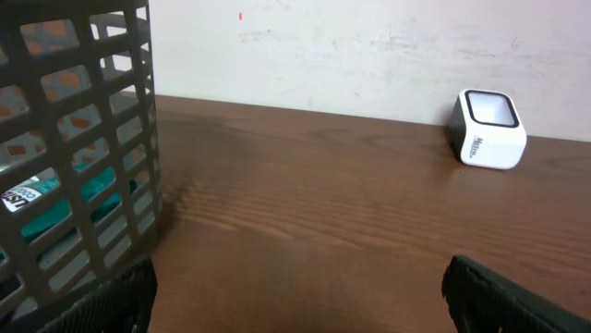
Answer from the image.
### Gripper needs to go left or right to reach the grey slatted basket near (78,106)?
Left

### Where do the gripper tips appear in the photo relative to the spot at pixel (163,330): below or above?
Above

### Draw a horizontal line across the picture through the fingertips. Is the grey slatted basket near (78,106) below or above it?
Above

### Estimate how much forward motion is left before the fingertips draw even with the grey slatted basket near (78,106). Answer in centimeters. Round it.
9 cm

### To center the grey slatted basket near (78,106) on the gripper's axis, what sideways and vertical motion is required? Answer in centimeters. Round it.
Left: 12 cm / up: 3 cm

